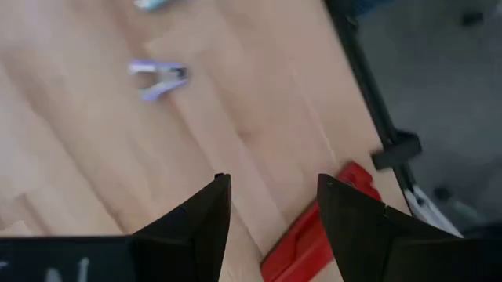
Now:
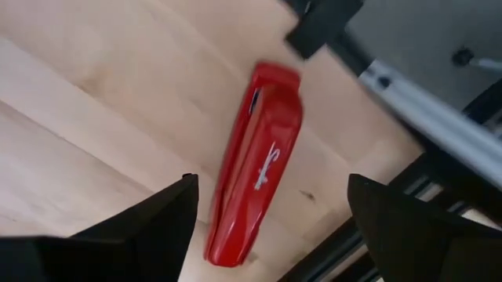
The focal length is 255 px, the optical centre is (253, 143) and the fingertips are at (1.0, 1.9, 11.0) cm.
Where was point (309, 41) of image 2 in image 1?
[385, 162]
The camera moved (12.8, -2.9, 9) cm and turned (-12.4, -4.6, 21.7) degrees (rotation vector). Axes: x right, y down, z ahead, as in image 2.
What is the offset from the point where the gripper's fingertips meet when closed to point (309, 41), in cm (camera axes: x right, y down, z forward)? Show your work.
Match in image 1: (385, 162)
Lens distortion: small
Without the rotation = (385, 162) rotated by (12.4, 4.6, -21.7) degrees = (403, 49)
Shift in x = 403 − 309 = 94 px
Pixels from centre = 403 − 253 = 150 px
Depth = (focal length × move right − pixels from centre × move ahead) / shift = (255 × 12.8 − 150 × 9) / 94 = (3264 − 1350) / 94 = 1914 / 94 = 20.4 cm
Right of the camera = (x − centre x) × depth / focal length = (309 − 253) × 20.4 / 255 = 4.5 cm
Down from the camera = (y − centre y) × depth / focal length = (41 − 143) × 20.4 / 255 = -8.2 cm
Offset = (right, down, depth) − fingertips = (4.5, -8.2, 20.4) − (1.0, 1.9, 11.0) = (3.5, -10.1, 9.4) cm
If I closed now, would that point be between the fingertips? no
